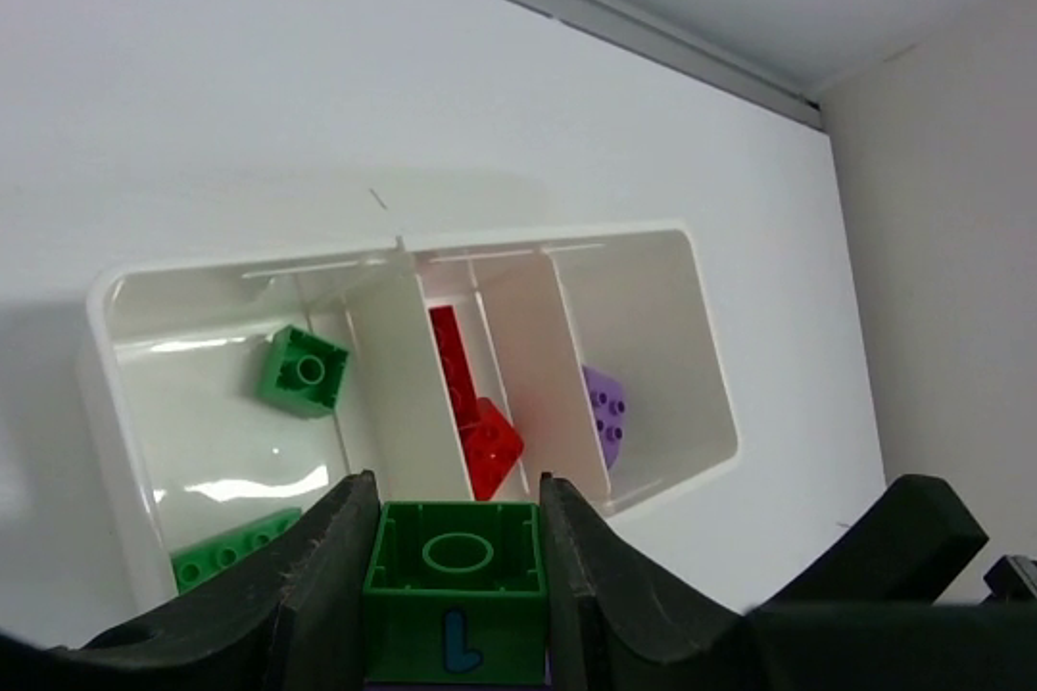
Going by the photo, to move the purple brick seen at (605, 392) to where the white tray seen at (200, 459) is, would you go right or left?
left
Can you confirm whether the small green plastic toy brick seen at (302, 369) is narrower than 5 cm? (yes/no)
yes
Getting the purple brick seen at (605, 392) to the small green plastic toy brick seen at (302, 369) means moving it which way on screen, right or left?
left
